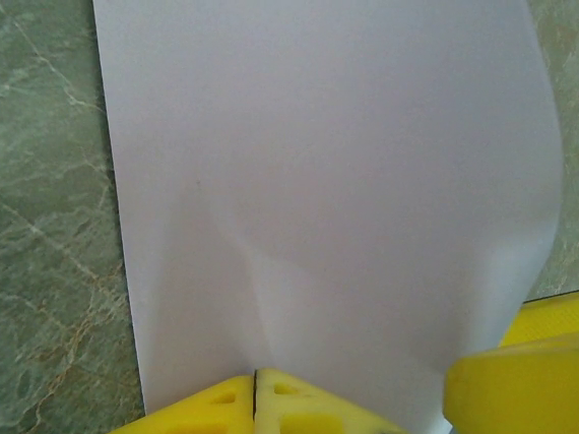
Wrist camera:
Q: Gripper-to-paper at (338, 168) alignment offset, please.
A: 2.1 cm right; 4.2 cm up
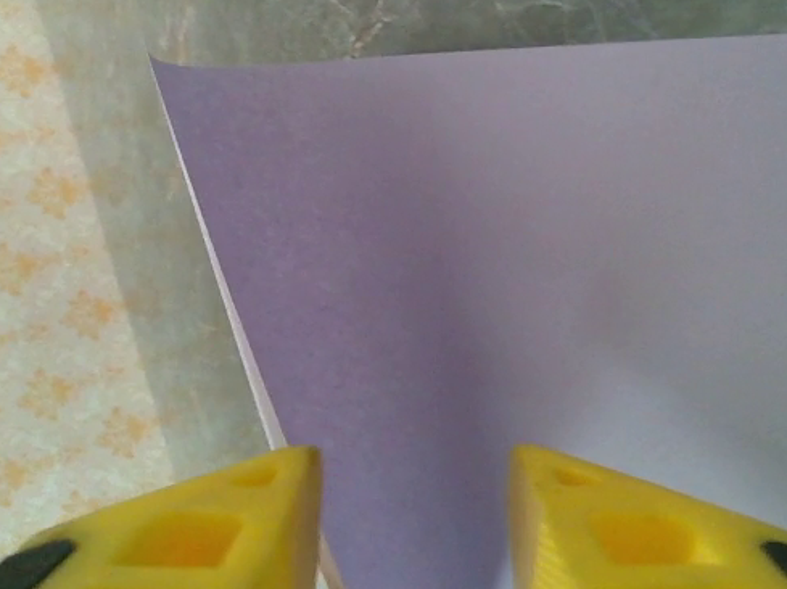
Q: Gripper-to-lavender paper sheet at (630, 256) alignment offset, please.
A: 3.3 cm right; 2.8 cm up
